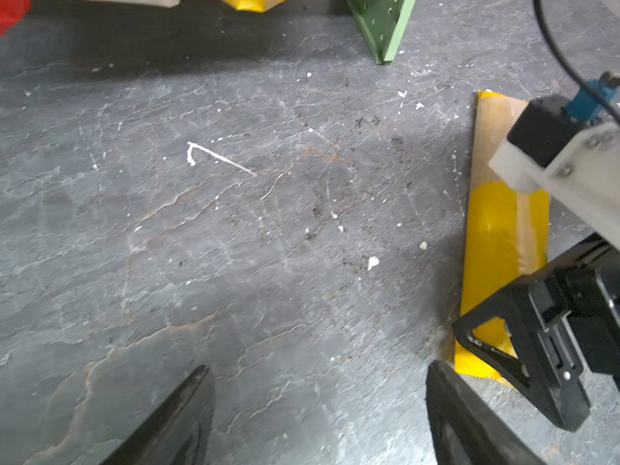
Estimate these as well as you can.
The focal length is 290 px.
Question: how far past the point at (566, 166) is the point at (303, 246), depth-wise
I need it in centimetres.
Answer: 8.8 cm

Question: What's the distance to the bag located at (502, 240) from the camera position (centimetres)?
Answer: 23.4 cm

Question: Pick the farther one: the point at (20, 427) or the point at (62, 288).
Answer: the point at (62, 288)

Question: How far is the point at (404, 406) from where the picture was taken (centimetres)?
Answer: 20.7 cm

